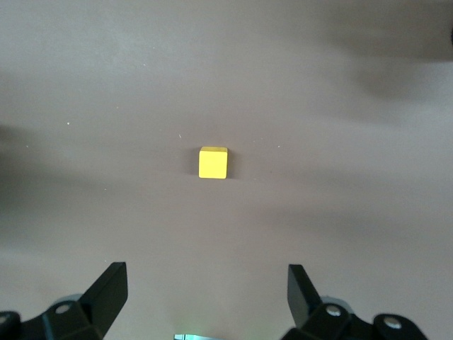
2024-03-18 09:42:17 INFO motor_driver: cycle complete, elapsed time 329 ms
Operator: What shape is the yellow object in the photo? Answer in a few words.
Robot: A cube
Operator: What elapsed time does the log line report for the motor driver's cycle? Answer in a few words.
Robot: 329 ms
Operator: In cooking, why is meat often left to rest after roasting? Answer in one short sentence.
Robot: Resting helps the meat keep its juices when it is cut.
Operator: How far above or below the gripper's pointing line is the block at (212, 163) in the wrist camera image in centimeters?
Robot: up: 3.5 centimetres
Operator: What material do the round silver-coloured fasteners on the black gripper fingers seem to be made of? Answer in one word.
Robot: Metal
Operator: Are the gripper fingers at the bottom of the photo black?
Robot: Yes, both gripper fingers are black.
